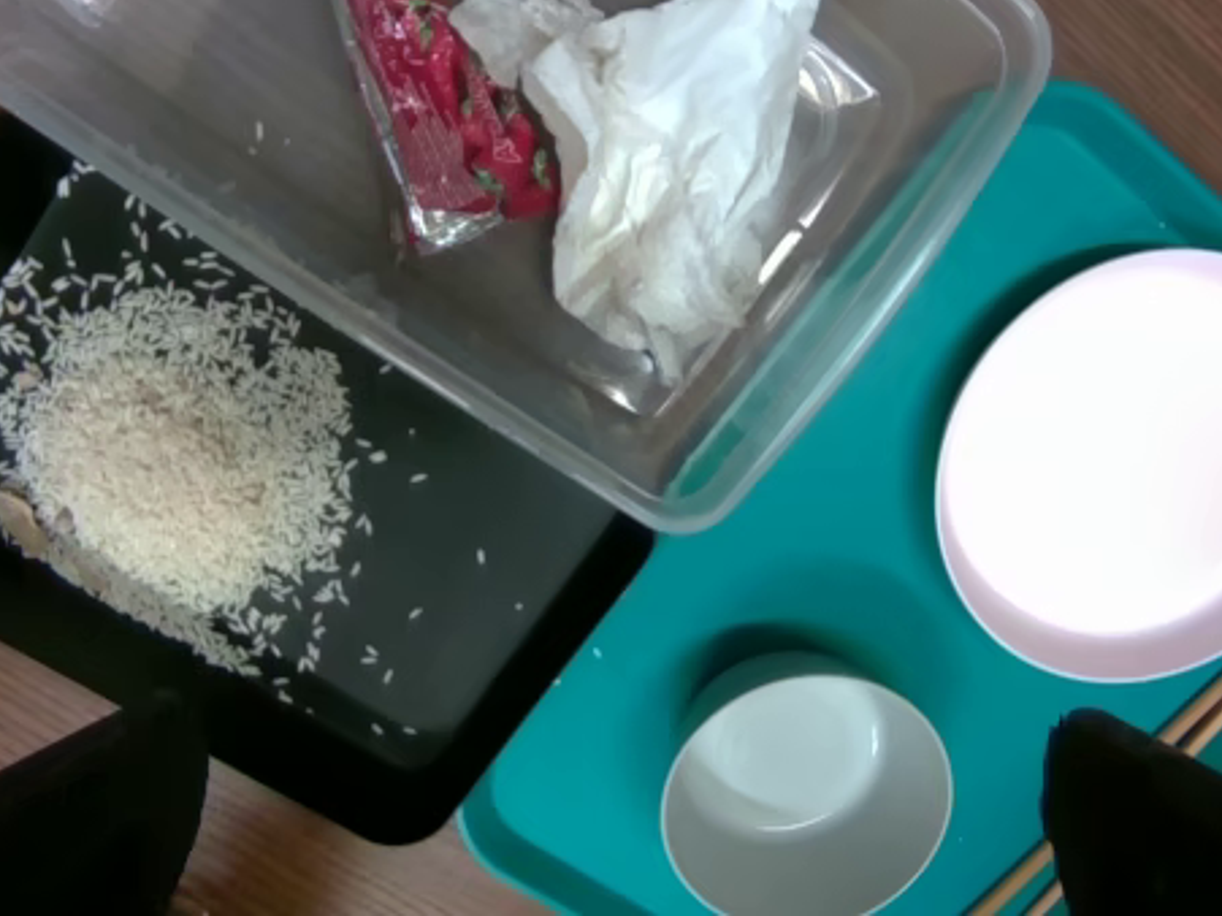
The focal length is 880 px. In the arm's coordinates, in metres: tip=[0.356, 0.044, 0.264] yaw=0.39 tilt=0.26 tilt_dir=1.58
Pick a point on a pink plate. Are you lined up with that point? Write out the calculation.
Pink plate: at (1158, 426)
Where the gripper would land: (561, 374)
Error right in the picture ≈ 0.259 m
Error up in the picture ≈ -0.022 m
Picture right, in the arm's axes = (cos(yaw), sin(yaw)) = (cos(0.39), sin(0.39)) = (0.925, 0.380)
Picture up, in the arm's axes = (-sin(yaw), cos(yaw)) = (-0.380, 0.925)
Move = error right · picture right + error up · picture up = 0.259 · (0.925, 0.380) + (-0.022) · (-0.380, 0.925) = (0.248, 0.078) m
Target = tip + move = (0.356, 0.044) + (0.248, 0.078) = (0.604, 0.122) m
Distance to move = √(0.248² + 0.078²) = 0.260 m
Lined up (within 0.02 m)? 0.260 ≥ 0.02, so no
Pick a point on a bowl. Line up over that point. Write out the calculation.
Bowl: at (808, 779)
Where the gripper would land: (561, 374)
Error right in the picture ≈ 0.114 m
Error up in the picture ≈ -0.188 m
Picture right, in the arm's axes = (cos(yaw), sin(yaw)) = (cos(0.39), sin(0.39)) = (0.925, 0.380)
Picture up, in the arm's axes = (-sin(yaw), cos(yaw)) = (-0.380, 0.925)
Move = error right · picture right + error up · picture up = 0.114 · (0.925, 0.380) + (-0.188) · (-0.380, 0.925) = (0.177, -0.131) m
Target = tip + move = (0.356, 0.044) + (0.177, -0.131) = (0.533, -0.087) m
Distance to move = √(0.177² + (-0.131)²) = 0.220 m
Already lined up (within 0.02 m)? 0.220 ≥ 0.02, so no
